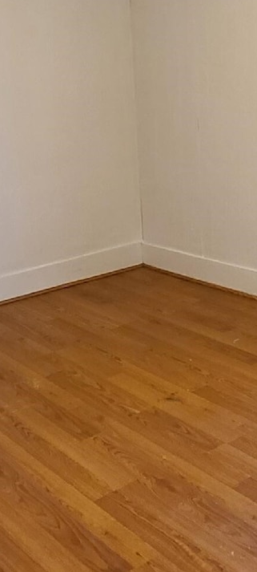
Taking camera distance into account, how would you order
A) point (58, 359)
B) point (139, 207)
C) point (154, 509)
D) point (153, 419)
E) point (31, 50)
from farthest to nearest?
point (139, 207)
point (31, 50)
point (58, 359)
point (153, 419)
point (154, 509)

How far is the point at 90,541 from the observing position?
2048 mm

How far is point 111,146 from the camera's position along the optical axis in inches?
169

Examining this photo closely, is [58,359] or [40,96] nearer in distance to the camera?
[58,359]

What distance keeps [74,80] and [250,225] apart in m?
1.29

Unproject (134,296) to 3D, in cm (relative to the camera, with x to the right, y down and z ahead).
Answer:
(3, 6, 403)

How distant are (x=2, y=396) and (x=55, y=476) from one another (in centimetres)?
66

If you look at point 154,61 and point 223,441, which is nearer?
point 223,441

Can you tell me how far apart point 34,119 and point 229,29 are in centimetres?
114

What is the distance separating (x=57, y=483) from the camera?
2.33 m

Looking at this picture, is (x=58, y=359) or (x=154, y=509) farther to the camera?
(x=58, y=359)

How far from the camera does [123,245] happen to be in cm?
449

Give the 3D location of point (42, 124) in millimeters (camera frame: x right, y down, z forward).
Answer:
(-472, -887, 3958)

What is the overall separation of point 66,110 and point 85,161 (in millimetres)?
322

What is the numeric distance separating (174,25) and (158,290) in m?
1.47

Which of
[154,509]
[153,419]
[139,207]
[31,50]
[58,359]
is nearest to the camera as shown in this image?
[154,509]

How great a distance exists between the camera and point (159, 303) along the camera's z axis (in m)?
3.89

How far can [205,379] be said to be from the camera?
9.77ft

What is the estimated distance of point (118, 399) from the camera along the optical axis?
2.85 metres

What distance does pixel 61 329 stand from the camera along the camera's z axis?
3.61m

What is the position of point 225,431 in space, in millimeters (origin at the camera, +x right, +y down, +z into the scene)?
(338, 503, 2571)

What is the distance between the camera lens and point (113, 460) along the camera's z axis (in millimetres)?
2434

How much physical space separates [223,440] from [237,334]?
956mm
